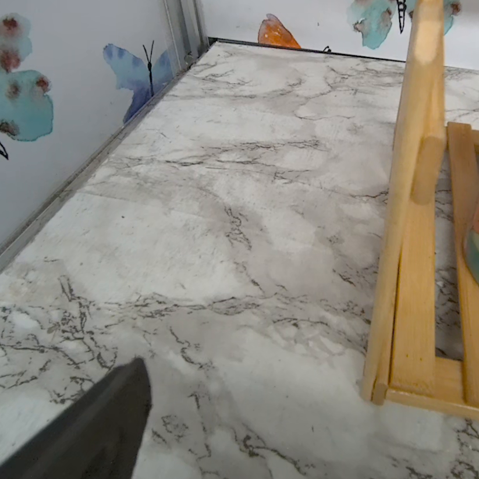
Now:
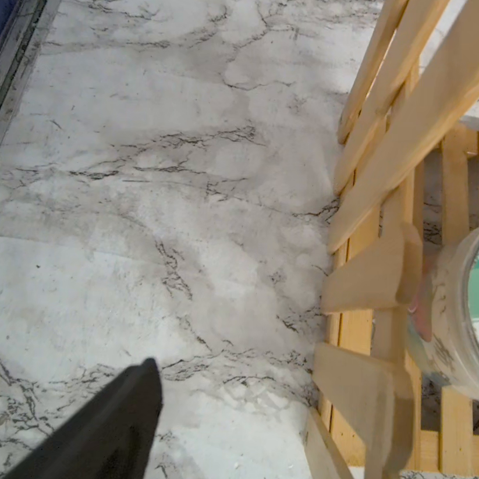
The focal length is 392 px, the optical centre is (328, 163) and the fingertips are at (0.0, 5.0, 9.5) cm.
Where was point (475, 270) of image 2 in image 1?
out of view
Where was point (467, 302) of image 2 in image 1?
out of view
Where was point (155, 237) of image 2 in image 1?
[225, 204]
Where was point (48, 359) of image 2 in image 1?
[109, 284]
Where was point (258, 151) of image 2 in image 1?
[321, 154]
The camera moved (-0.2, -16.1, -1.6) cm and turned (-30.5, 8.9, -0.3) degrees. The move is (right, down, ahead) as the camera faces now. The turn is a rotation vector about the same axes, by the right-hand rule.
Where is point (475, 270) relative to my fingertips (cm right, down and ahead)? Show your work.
In image 1: out of view, so can't triangulate
Depth by eye ≈ 16.9 cm
Right of the camera ≈ 6.3 cm
Down from the camera ≈ 4.3 cm
From the fingertips = (right, down, depth) − fingertips = (6.3, 4.3, 16.9) − (0.0, 5.0, 9.5) = (6.3, -0.7, 7.4) cm
Between the fingers? no
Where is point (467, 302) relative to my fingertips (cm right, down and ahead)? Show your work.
In image 1: out of view, so can't triangulate
Depth by eye ≈ 16.5 cm
Right of the camera ≈ 5.9 cm
Down from the camera ≈ 5.5 cm
From the fingertips = (right, down, depth) − fingertips = (5.9, 5.5, 16.5) − (0.0, 5.0, 9.5) = (5.9, 0.5, 7.0) cm
Between the fingers? no
